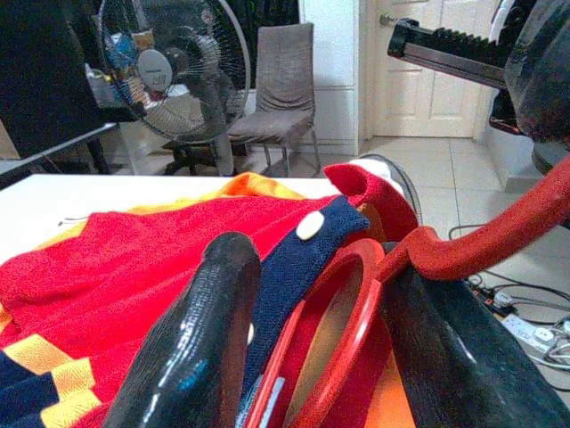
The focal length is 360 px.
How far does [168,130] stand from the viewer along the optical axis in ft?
3.391

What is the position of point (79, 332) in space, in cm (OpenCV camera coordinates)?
(-13.3, 7.6, 23.0)

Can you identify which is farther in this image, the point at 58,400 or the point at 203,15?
the point at 203,15

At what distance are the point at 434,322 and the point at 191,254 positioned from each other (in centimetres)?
22.5

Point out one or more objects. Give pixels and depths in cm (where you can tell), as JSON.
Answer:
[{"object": "standing fan", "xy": [174, 68], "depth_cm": 88.0}, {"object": "grey chair", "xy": [280, 88]}]

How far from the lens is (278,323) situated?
0.470 feet

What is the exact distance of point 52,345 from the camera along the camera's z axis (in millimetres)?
228

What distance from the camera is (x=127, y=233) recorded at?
334 millimetres

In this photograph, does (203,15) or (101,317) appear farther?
(203,15)

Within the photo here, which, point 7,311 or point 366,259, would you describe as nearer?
point 366,259

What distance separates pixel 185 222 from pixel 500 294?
1280 millimetres

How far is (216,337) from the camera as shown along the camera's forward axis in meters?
0.060

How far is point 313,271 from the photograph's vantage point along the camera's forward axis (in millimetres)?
147

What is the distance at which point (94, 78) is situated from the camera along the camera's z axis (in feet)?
3.446

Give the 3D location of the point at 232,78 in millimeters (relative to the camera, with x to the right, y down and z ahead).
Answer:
(-145, -363, 961)

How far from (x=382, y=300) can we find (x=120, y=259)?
0.257 m

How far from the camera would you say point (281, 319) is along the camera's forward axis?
144 mm

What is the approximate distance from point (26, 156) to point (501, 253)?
1049 millimetres
